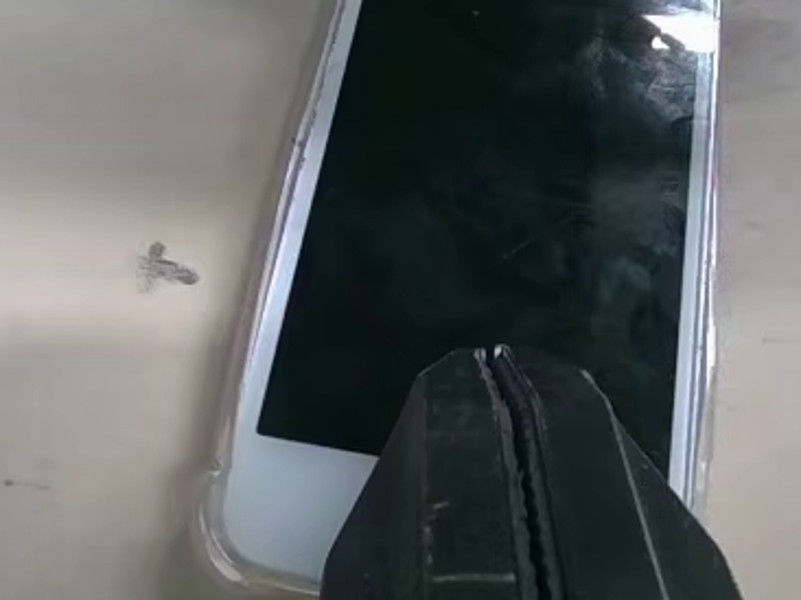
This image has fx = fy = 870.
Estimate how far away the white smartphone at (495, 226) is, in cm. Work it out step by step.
Physical span ≈ 5.8 cm
Edge pixels: (283, 200), (711, 253)
Apparent span = √((711 − 283)² + (253 − 200)²) = 431 px
Distance = focal length × physical span ÷ apparent span = 870 × 5.8 ÷ 431 = 11.7 cm
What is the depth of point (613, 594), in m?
0.060
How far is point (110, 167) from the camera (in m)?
0.121
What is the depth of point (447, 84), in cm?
12.1
